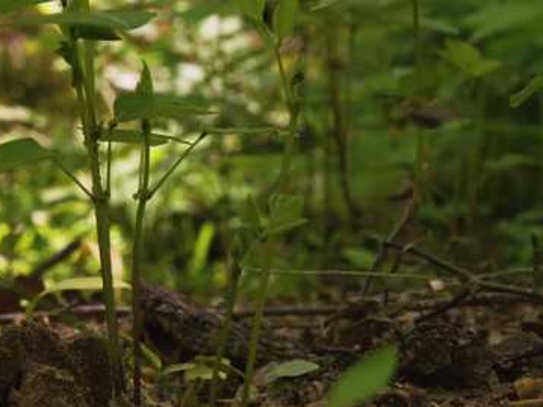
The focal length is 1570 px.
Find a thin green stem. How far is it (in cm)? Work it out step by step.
Position in the image: (97, 200)
Opposite edges: (73, 37), (118, 394)
Size in pixels = √((118 - 73)² + (394 - 37)²) = 360 px
True size ≈ 16.6 cm
Depth = focal length × true size / size in pixels = 1570 × 16.6 / 360 = 72.4 cm
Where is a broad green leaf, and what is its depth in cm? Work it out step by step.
Position in the image: (96, 18)
Opposite edges: (21, 18), (155, 15)
Size in pixels = √((155 - 21)² + (18 - 15)²) = 134 px
True size ≈ 5.5 cm
Depth = focal length × true size / size in pixels = 1570 × 5.5 / 134 = 64.4 cm
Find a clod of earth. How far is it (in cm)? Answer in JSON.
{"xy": [47, 379], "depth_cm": 75.8}
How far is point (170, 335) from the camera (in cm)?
88.3
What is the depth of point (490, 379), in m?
0.843
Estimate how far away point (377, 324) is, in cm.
88.3
